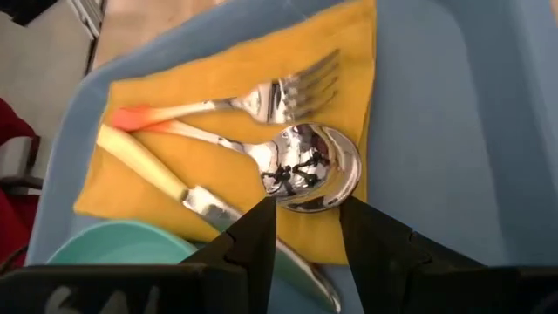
For a narrow frame that holds only half the photo, left or right, which half should go in so the knife @ (149, 166) is included?
left

Taking the top-left corner as the origin, which would have the maximum y pixel coordinate, the spoon @ (315, 166) or the fork @ (288, 87)?
the spoon

If the knife @ (149, 166) and the spoon @ (315, 166) were towed in a line straight toward the camera, would the spoon @ (315, 166) be in front?
yes

Reading the objects left to right like words in a sentence, does the knife @ (149, 166) come after or before the fork @ (288, 87)?
before

